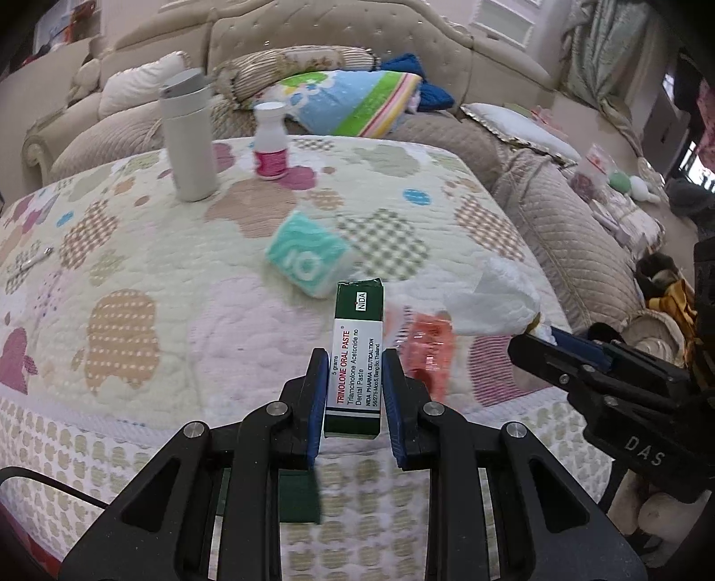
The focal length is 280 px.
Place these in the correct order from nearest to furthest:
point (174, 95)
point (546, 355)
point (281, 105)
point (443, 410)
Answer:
1. point (443, 410)
2. point (546, 355)
3. point (174, 95)
4. point (281, 105)

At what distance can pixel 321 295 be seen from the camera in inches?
9.23

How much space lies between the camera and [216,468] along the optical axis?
61mm

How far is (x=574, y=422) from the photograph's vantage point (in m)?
0.20

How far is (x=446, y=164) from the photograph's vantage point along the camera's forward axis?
472mm

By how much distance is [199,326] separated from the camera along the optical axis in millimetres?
215

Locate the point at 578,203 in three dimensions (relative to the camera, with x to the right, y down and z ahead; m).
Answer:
(0.883, -0.351, 0.776)

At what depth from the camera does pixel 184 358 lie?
195 mm

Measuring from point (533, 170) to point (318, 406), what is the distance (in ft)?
4.21

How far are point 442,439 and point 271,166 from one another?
0.37 m

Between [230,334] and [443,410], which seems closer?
[443,410]

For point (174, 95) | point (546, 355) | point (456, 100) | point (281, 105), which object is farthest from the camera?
point (456, 100)

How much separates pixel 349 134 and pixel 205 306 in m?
0.84

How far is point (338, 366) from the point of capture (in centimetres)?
11.4

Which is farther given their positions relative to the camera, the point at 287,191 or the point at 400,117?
the point at 400,117

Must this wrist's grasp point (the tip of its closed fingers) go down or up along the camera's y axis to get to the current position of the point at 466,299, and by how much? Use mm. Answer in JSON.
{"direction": "up", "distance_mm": 31}

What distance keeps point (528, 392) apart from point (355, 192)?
32.3 centimetres

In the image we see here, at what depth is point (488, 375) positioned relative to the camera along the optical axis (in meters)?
0.23

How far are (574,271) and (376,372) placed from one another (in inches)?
36.80

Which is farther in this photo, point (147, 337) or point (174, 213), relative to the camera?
point (174, 213)

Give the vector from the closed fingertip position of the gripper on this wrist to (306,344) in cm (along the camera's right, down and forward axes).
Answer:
(-3.9, 0.8, 9.2)

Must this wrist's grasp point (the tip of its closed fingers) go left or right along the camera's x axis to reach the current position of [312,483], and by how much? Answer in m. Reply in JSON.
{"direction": "left", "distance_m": 0.028}

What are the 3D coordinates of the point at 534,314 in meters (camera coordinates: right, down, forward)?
(0.093, 0.011, 0.120)

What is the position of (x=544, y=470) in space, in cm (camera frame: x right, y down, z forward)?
(4.9, 4.6, 4.7)

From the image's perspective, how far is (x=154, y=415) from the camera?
16.1 centimetres

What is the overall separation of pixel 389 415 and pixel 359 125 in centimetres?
97.0

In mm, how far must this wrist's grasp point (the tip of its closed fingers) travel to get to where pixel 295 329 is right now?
111
